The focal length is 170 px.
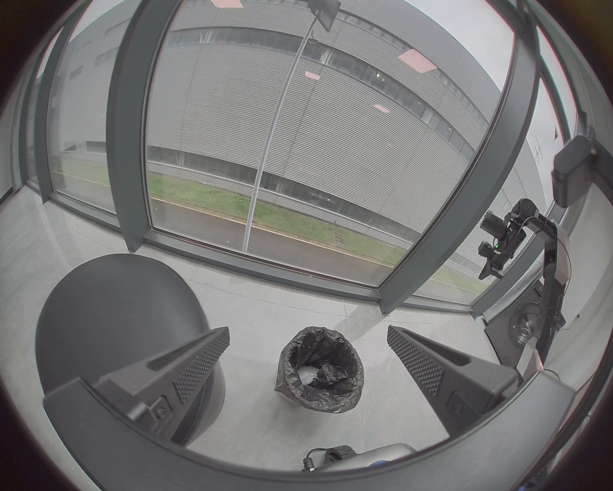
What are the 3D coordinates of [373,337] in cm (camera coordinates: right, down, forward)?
(34.3, 47.5, 75.5)

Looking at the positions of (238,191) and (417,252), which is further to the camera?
(417,252)

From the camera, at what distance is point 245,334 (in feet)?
1.859

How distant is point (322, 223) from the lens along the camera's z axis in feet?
2.381

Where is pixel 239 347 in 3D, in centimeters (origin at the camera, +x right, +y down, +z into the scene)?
(-24.5, 37.0, 52.2)

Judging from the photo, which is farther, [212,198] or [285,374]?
[212,198]

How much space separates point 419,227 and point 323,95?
720mm

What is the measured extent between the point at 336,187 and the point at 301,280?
0.477m

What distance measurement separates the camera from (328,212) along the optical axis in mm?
695

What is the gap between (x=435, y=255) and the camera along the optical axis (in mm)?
671

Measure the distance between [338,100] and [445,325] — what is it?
1.621 m

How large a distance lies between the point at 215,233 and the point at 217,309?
353 millimetres

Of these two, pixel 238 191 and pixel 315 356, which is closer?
pixel 315 356

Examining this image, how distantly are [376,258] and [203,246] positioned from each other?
35.30 inches

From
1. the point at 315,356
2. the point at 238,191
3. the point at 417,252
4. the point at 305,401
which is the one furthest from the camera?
the point at 417,252

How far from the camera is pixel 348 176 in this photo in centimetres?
60.2

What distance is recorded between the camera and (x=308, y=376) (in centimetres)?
43.7

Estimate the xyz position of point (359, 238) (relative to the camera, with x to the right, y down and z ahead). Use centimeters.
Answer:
(25.5, -3.4, 77.4)

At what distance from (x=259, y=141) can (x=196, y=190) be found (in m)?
0.339

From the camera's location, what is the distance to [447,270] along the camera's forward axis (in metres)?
0.942

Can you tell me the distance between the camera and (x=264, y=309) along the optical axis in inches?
26.76

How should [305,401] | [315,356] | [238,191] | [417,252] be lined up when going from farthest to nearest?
1. [417,252]
2. [238,191]
3. [315,356]
4. [305,401]

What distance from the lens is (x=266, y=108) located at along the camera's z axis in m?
0.451
